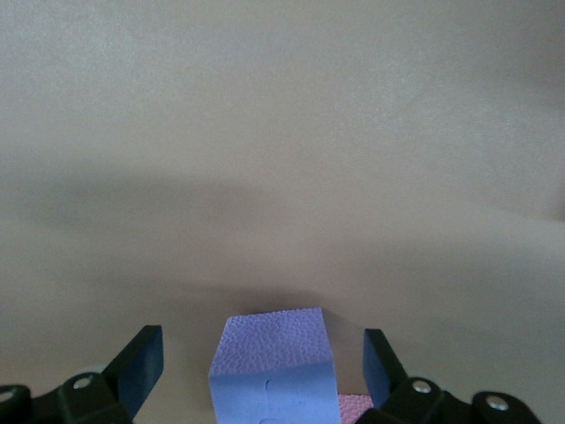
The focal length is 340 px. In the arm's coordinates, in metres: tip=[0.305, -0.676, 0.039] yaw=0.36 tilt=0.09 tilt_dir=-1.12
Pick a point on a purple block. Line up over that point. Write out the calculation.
Purple block: at (274, 360)
Spot straight below the gripper: (263, 345)
Error right in the picture ≈ 0.005 m
Error up in the picture ≈ -0.001 m
Picture right, in the arm's axes = (cos(yaw), sin(yaw)) = (cos(0.36), sin(0.36)) = (0.936, 0.352)
Picture up, in the arm's axes = (-sin(yaw), cos(yaw)) = (-0.352, 0.936)
Move = error right × picture right + error up × picture up = 0.005 × (0.936, 0.352) + (-0.001) × (-0.352, 0.936) = (0.005, 0.001) m
Target = tip + move = (0.305, -0.676) + (0.005, 0.001) = (0.310, -0.675) m
Length of the move = √(0.005² + 0.001²) = 0.005 m
Lined up already (within 0.02 m)? 0.005 < 0.02, so yes
